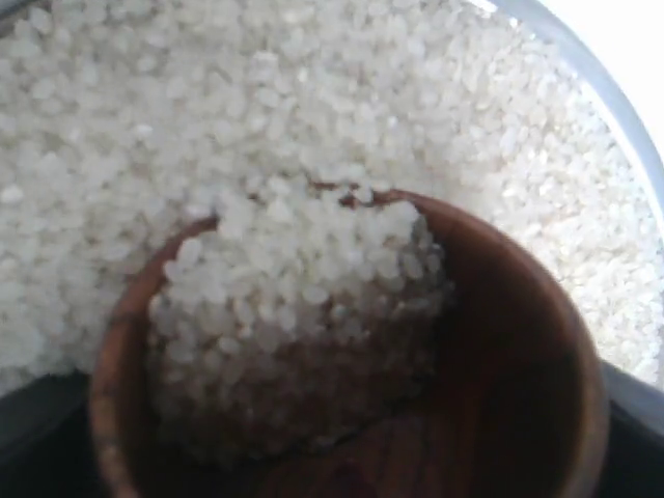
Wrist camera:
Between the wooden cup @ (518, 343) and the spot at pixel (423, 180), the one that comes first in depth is the wooden cup @ (518, 343).
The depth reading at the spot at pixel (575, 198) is 5.5 in.
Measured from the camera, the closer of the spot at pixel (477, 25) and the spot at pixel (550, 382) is the spot at pixel (550, 382).
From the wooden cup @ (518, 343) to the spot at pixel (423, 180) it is 1.9 in.
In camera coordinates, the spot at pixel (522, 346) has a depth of 3.4 in.
